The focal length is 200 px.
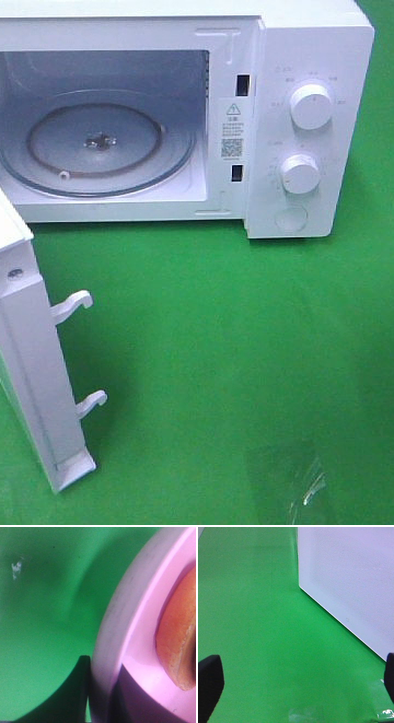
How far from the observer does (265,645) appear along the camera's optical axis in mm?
437

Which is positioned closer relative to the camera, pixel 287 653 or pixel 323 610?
pixel 287 653

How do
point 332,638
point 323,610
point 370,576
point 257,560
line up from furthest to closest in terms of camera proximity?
point 257,560 > point 323,610 > point 332,638 > point 370,576

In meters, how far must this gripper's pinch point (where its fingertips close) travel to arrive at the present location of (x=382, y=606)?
0.254

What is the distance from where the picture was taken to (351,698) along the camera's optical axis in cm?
35.7

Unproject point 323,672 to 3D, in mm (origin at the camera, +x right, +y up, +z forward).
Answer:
(53, -91, 392)

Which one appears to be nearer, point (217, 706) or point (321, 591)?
point (217, 706)

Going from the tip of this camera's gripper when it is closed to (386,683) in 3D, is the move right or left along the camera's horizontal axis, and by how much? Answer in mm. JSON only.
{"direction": "right", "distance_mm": 49}

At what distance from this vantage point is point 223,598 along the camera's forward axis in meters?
0.542

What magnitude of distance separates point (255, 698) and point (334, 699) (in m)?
0.137

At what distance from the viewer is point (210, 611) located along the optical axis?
20.10 inches

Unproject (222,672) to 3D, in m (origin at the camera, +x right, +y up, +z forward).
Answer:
(-0.044, -0.028, 0.124)

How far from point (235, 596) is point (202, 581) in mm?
126

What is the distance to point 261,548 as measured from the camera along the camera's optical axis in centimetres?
70.8

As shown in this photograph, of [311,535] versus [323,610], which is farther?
[323,610]

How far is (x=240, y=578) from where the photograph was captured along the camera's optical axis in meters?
0.597

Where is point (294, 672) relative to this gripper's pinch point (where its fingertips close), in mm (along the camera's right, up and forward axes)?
(-8, -64, 272)

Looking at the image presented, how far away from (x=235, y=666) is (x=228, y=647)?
0.050 metres

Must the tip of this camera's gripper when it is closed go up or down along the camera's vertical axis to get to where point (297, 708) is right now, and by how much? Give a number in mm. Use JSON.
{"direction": "down", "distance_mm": 114}

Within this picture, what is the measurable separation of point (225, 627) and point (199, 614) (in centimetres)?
8.5

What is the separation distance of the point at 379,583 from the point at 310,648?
7.60 inches

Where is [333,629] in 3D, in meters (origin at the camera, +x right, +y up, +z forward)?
(0.087, -0.011, 0.458)

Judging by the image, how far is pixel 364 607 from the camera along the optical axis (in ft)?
1.198

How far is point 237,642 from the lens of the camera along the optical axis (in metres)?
0.447

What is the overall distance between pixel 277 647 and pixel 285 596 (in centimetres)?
16.3

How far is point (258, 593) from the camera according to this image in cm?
55.1

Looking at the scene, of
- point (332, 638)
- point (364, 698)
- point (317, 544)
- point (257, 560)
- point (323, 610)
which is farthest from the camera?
point (257, 560)
